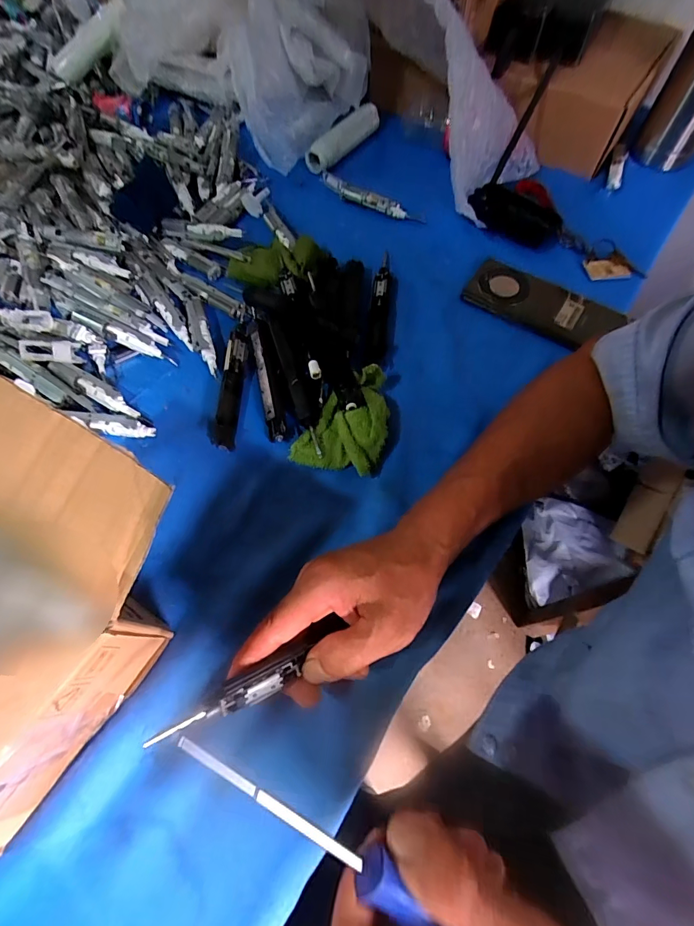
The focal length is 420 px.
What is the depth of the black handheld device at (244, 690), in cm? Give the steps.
Edge pixels: (145, 749), (343, 620)
Physical size ≈ 14.3 cm
Apparent size = sqrt((343 - 145)^2 + (749 - 620)^2) = 236 px
Depth = focal length * physical size / apparent size = 420 * 14.3 / 236 = 25.4 cm
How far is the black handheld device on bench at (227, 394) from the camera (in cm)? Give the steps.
Edge pixels: (241, 323), (220, 447)
Physical size ≈ 12.2 cm
Apparent size = sqrt((241 - 220)^2 + (447 - 323)^2) = 126 px
Depth = focal length * physical size / apparent size = 420 * 12.2 / 126 = 40.7 cm
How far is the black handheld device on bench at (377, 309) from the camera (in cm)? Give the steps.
Edge pixels: (385, 254), (377, 364)
Physical size ≈ 11.9 cm
Apparent size = sqrt((385 - 377)^2 + (364 - 254)^2) = 110 px
Depth = focal length * physical size / apparent size = 420 * 11.9 / 110 = 45.4 cm
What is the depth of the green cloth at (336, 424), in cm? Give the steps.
Edge pixels: (368, 365), (368, 476)
Physical size ≈ 10.0 cm
Apparent size = 476 - 365 = 111 px
Depth = focal length * physical size / apparent size = 420 * 10.0 / 111 = 37.8 cm
